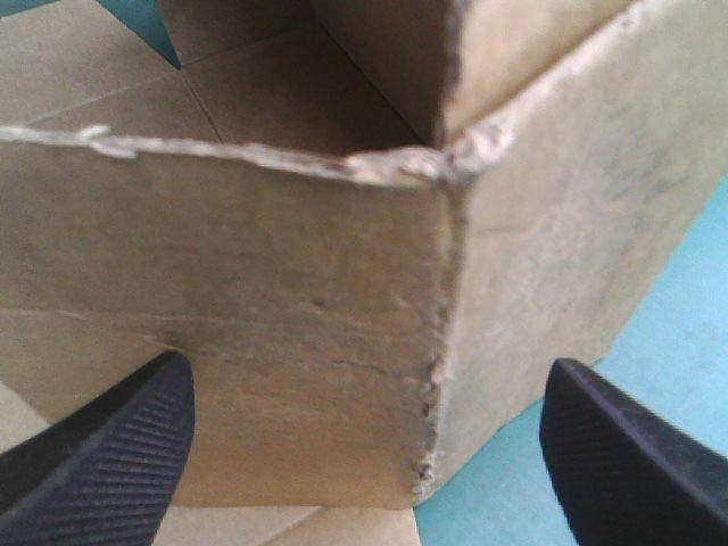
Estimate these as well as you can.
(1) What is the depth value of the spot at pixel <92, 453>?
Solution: 8.1 cm
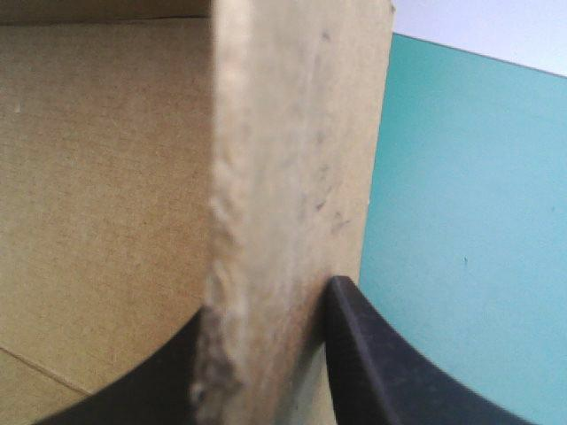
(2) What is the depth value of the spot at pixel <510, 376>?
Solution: 34.1 cm
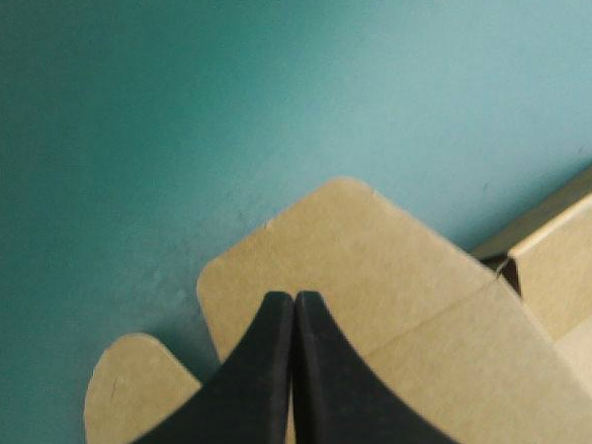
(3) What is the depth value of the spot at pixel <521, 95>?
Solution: 41.6 cm
